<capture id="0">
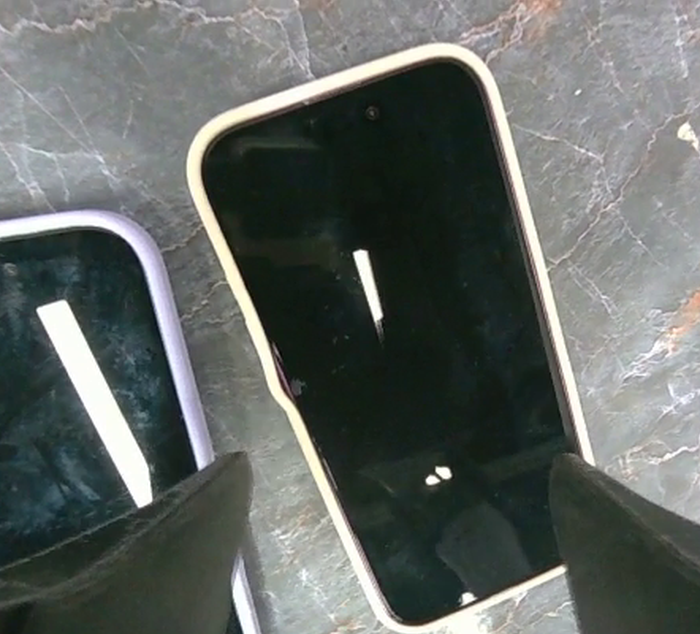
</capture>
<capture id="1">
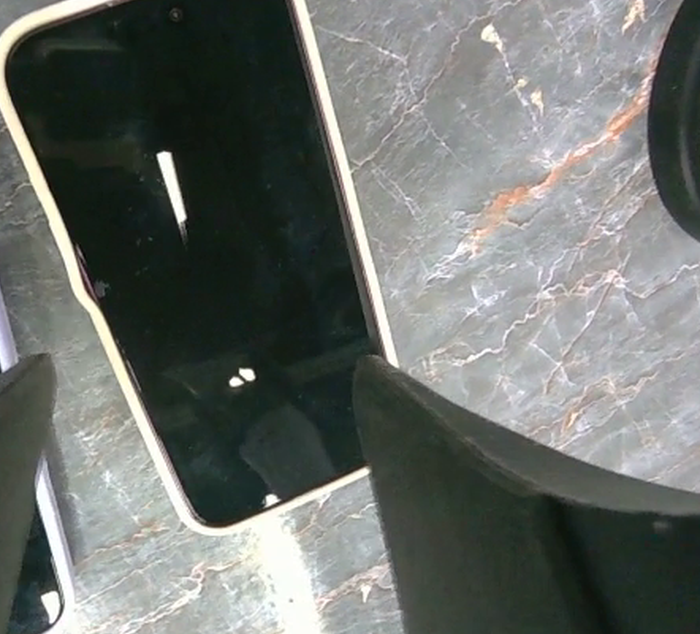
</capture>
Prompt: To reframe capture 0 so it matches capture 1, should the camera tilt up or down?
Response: down

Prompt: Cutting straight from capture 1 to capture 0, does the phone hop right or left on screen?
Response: right

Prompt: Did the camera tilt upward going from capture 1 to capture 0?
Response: yes

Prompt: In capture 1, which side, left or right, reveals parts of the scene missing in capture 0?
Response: right

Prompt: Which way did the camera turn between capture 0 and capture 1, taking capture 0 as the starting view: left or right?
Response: right

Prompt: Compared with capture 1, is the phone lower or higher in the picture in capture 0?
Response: lower

